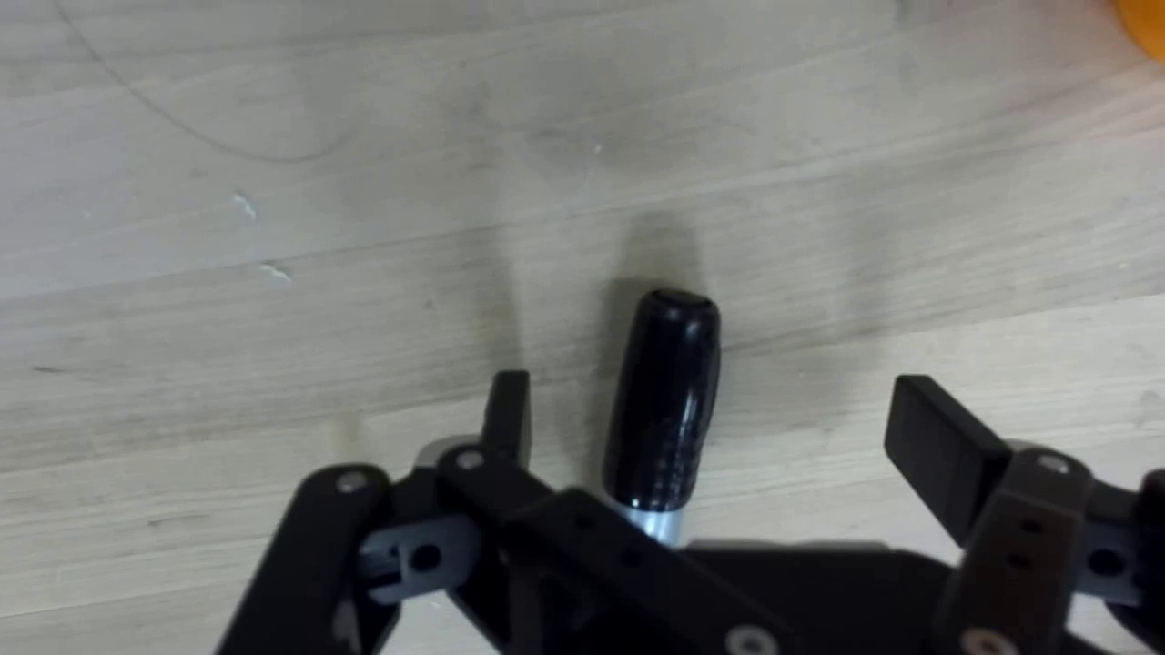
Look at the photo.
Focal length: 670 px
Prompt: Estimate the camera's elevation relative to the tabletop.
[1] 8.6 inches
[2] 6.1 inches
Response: 2

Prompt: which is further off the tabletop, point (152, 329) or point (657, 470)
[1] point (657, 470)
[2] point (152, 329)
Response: 1

